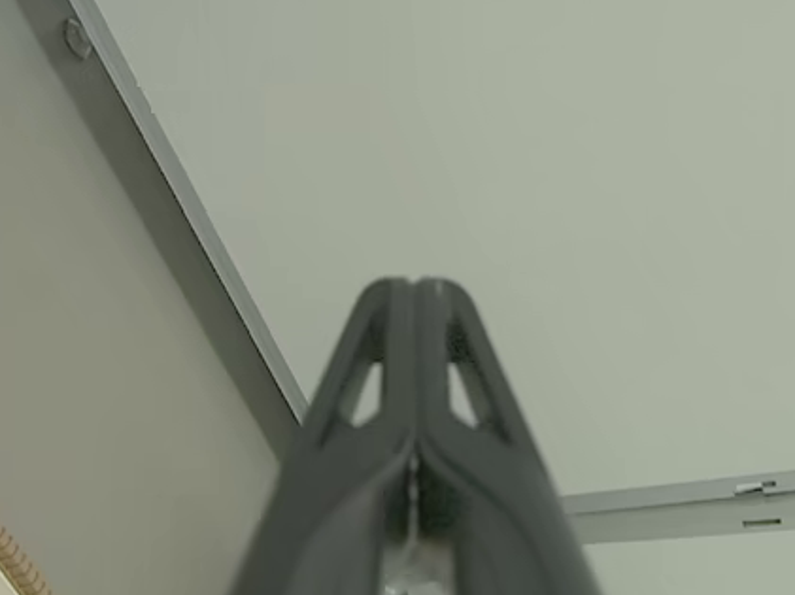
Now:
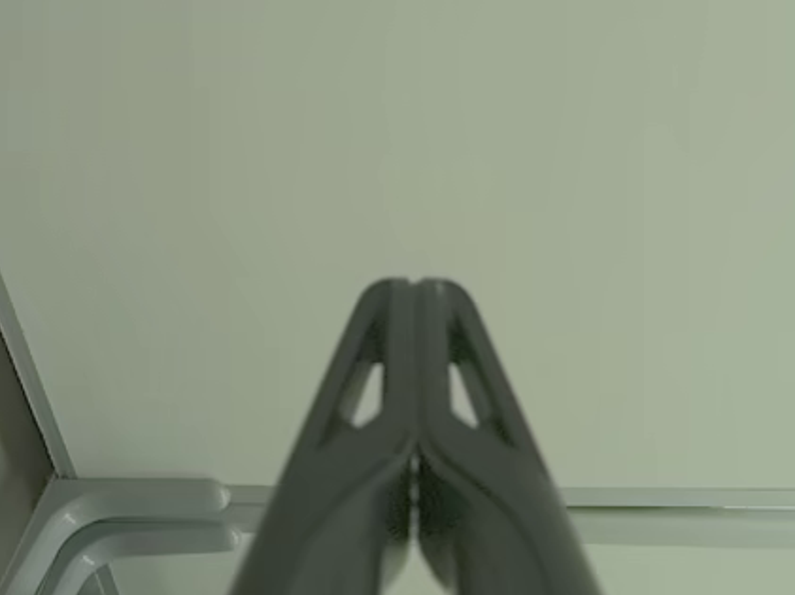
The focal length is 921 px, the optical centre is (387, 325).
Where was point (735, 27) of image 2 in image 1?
out of view
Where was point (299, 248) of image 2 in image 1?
[539, 252]
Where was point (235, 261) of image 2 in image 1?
[479, 277]
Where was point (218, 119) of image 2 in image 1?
[441, 143]
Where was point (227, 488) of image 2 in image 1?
hidden
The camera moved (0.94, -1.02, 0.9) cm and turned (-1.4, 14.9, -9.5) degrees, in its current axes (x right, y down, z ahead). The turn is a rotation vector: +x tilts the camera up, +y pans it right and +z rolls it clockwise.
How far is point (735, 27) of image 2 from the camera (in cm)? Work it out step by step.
Same point in image 1: out of view, so can't triangulate
Depth by eye ≈ 62.1 cm
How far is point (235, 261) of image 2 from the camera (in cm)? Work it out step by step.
Same point in image 1: (479, 277)
Lens distortion: small
With the camera's turn undone = (479, 277) rotated by (1.4, -14.9, 9.5) degrees = (248, 250)
Parallax in x = 248 - 235 = 13 px
Pixels from centre = 248 - 387 = -139 px
Depth = (focal length * move right - pixels from centre * move ahead) / parallax = (921 * 0.94 - (-139) * 0.9) / 13 = (865.74 - (-125.1)) / 13 = 990.84 / 13 = 76.2 cm
